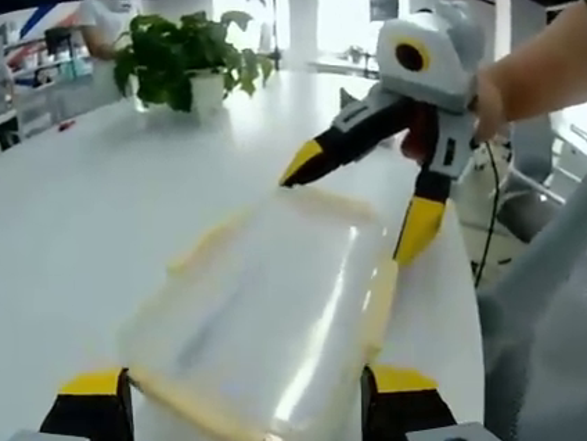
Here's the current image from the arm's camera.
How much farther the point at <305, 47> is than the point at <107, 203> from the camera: 175.1 inches.
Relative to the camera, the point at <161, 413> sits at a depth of 5.4 inches.
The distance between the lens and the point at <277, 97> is 35.3 inches.
